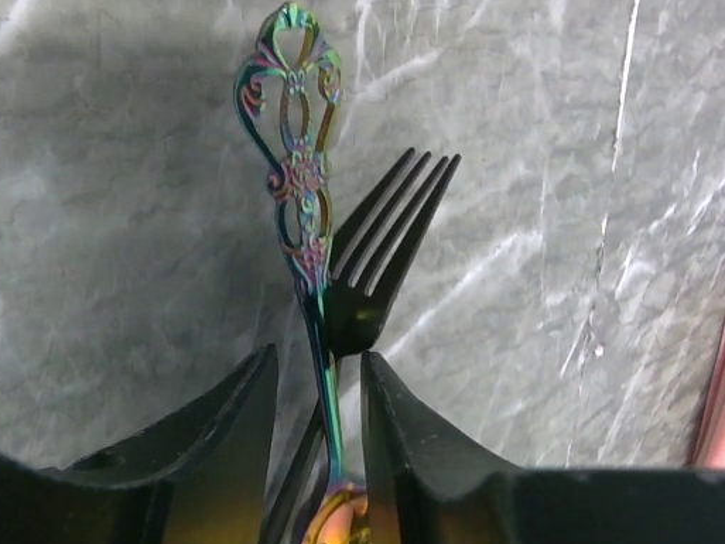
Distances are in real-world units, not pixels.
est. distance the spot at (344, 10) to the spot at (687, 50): 15 centimeters
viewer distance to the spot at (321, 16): 14 centimeters
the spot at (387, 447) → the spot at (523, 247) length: 13 centimeters
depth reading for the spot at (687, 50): 22 centimeters
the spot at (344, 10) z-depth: 14 centimeters
